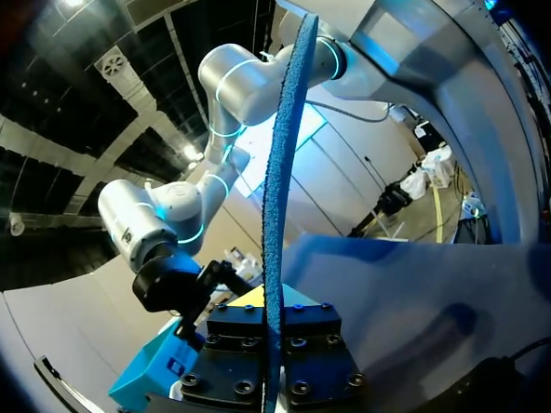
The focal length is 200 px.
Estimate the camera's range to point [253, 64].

0.295 meters

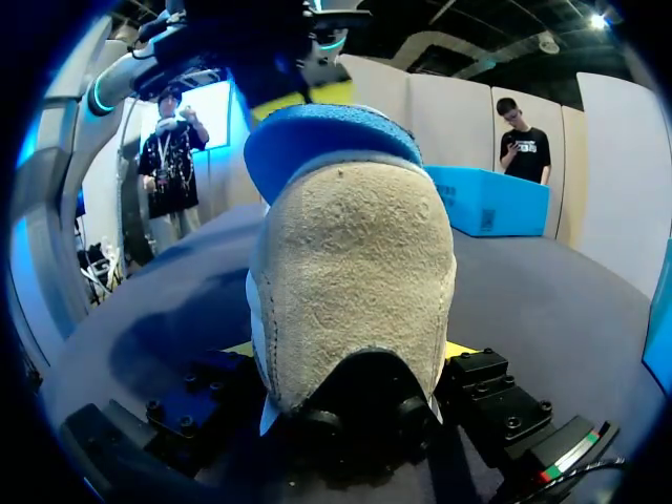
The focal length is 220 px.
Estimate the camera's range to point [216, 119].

1.361 meters

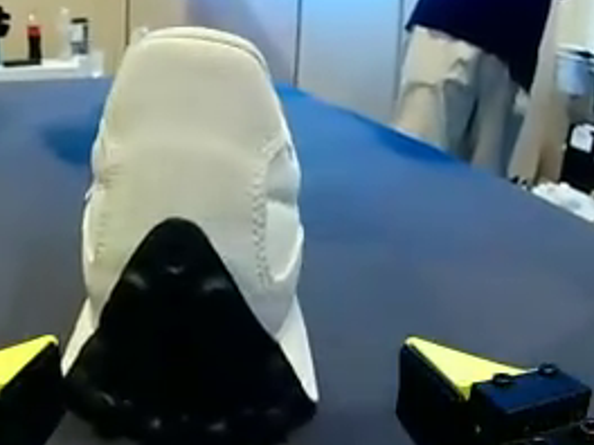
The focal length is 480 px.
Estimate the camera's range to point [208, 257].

0.116 meters

